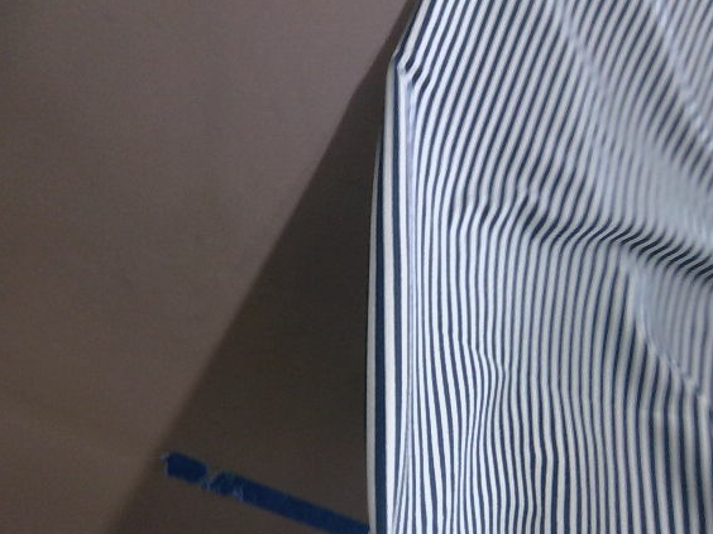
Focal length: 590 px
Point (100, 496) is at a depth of 24 cm.
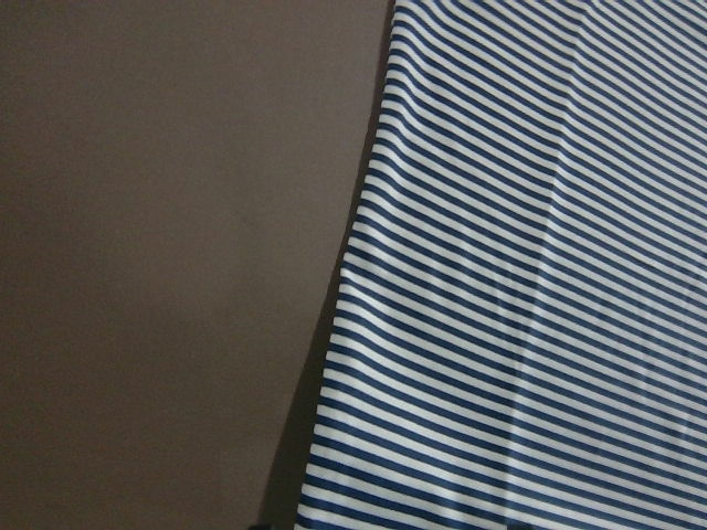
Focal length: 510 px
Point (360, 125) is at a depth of 20 cm.
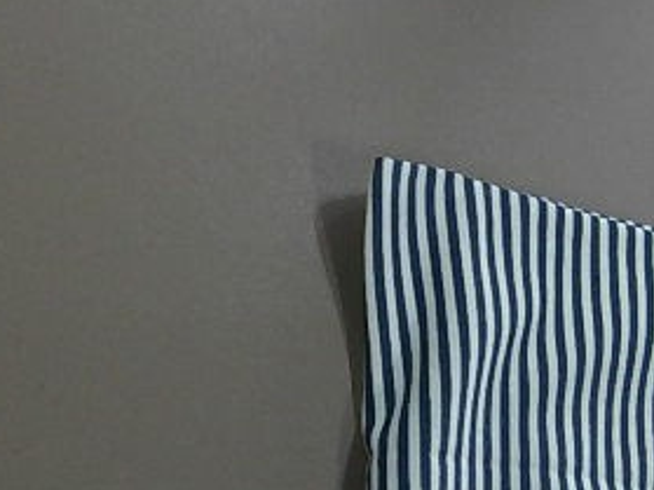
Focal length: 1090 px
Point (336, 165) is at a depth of 34 cm.
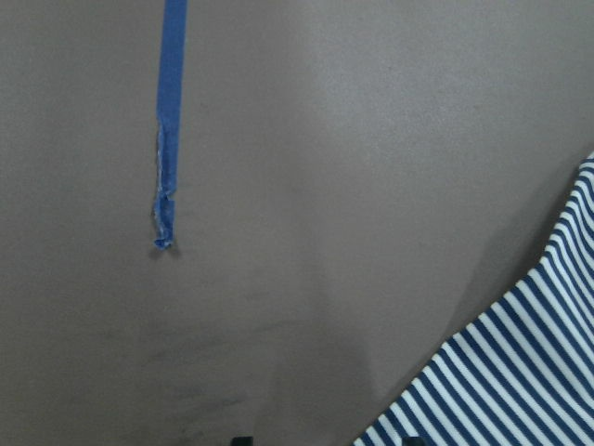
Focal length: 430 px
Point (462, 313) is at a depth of 17 cm.
